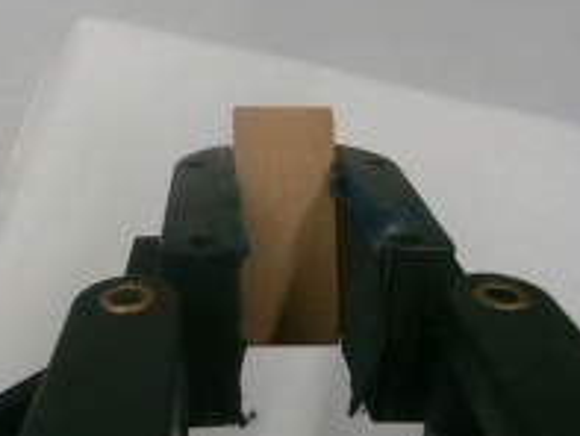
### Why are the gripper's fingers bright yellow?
The gripper's fingers aren't bright yellow; they are dark, nearly black.

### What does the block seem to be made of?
Light brown wood

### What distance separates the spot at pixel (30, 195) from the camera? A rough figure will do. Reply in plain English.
Somewhere near 0.17 m.

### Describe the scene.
A dark two-fingered gripper has a plain tan rectangular block between its jaws. Behind and below it is a white sheet-like surface, with a grey area beyond its edge.

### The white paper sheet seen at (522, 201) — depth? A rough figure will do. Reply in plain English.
Estimated at 0.17 m.

